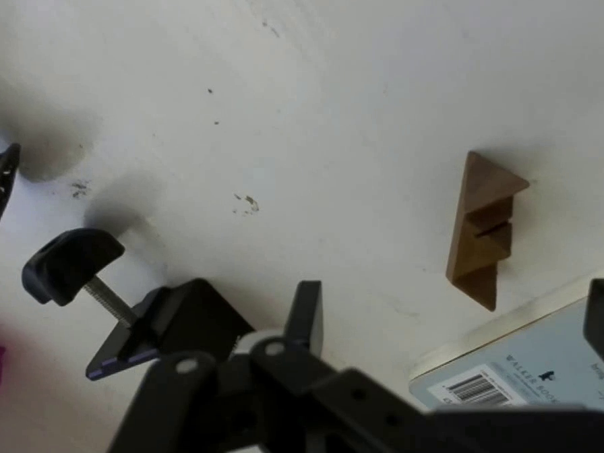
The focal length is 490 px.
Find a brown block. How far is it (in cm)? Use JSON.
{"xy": [474, 247], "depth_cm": 18.7}
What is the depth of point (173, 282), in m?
0.255
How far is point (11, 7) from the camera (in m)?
0.179
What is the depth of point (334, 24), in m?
0.168
